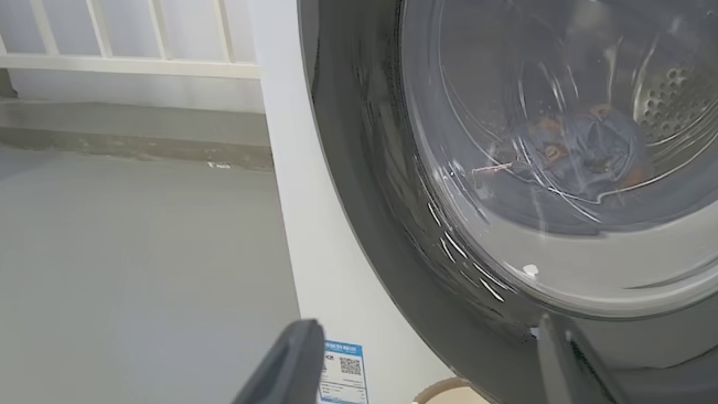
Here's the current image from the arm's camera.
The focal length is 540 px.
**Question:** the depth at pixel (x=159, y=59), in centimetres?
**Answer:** 134.5 cm from the camera.

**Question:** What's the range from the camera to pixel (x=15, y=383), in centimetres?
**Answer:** Its depth is about 80.1 cm.

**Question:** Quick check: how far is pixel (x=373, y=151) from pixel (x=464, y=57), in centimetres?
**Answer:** Around 11.1 cm.

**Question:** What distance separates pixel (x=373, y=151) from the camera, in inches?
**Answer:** Estimated at 18.2 in.

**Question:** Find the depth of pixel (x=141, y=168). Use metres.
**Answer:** Looks like 1.466 m.

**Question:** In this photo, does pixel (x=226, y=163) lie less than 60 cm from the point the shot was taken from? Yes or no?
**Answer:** no

